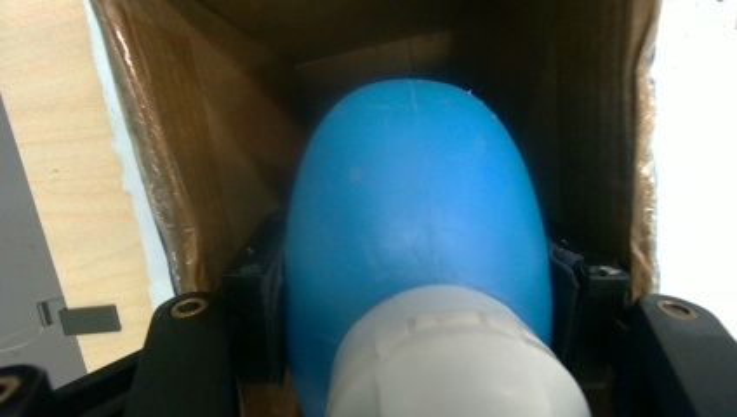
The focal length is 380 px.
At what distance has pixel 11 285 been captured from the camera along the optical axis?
29.4 centimetres

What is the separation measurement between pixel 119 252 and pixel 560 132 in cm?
29.9

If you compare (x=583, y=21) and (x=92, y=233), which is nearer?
(x=583, y=21)

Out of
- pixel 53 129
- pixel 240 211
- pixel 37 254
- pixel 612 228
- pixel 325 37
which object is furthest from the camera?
pixel 37 254

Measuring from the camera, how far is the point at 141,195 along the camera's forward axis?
10.30 inches

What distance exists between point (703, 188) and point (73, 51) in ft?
1.36

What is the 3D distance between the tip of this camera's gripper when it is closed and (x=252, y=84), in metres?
0.08

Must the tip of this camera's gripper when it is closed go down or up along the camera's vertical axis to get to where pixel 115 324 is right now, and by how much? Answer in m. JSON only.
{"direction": "down", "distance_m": 0.081}

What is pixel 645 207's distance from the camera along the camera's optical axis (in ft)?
0.24

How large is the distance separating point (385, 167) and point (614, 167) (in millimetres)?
48

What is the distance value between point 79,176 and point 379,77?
0.22m

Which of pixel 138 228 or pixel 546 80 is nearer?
pixel 546 80

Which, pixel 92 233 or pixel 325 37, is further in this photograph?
pixel 92 233

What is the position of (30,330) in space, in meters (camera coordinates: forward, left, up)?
(0.301, 0.272, -0.098)

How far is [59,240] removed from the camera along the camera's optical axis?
0.28 metres

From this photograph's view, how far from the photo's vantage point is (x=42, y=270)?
0.944 feet

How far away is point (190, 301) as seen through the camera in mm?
69

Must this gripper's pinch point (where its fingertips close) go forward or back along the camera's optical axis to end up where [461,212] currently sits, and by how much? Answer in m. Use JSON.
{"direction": "back", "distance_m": 0.040}

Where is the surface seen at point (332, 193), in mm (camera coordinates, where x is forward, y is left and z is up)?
(77, 7, 3)

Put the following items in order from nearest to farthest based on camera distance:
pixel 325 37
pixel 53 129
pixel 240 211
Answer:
pixel 240 211 < pixel 325 37 < pixel 53 129

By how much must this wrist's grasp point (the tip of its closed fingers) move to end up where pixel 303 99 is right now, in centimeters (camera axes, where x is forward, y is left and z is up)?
(10.9, 4.8, 7.2)

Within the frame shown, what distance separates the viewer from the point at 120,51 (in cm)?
7.2

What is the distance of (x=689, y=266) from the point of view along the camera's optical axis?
9.41 inches

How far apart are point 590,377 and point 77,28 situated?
1.083ft

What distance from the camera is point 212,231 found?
7.8cm

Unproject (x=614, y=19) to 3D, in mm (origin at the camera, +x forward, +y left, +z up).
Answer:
(71, -47, 36)
